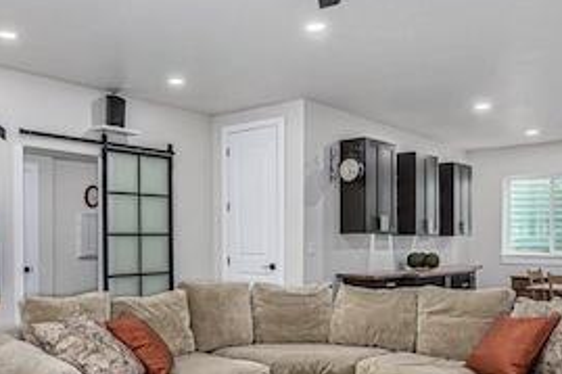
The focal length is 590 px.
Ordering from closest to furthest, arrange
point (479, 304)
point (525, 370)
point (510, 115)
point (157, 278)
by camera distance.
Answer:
point (525, 370)
point (479, 304)
point (157, 278)
point (510, 115)

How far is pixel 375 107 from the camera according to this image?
21.9 ft

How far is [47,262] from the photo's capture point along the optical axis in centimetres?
653

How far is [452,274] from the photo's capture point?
25.2 ft

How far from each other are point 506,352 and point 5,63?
4.23 metres

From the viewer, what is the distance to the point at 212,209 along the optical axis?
6.64 metres

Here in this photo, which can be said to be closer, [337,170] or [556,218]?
[337,170]

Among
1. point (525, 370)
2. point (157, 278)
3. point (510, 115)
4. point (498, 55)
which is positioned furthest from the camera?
point (510, 115)

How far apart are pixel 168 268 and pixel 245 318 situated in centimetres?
208

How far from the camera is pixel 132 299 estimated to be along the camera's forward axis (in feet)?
12.3

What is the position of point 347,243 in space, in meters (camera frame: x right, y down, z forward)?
(0.73, 0.66, 6.79)

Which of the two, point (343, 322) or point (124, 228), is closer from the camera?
point (343, 322)

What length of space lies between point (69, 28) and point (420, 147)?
18.5ft

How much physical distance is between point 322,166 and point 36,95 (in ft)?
9.57

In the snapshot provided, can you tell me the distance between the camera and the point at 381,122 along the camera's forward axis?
24.5ft

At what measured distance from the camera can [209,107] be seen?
21.1ft

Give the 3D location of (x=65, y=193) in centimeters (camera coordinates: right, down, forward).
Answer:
(-256, 8, 679)

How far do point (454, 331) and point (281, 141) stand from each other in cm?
296

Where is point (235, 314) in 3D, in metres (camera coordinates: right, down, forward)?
(-0.34, 0.93, 4.20)

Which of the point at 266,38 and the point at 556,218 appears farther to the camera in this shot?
the point at 556,218

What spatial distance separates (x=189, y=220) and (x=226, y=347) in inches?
99.3

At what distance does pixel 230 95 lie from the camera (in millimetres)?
5890

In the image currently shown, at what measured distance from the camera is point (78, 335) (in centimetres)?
287
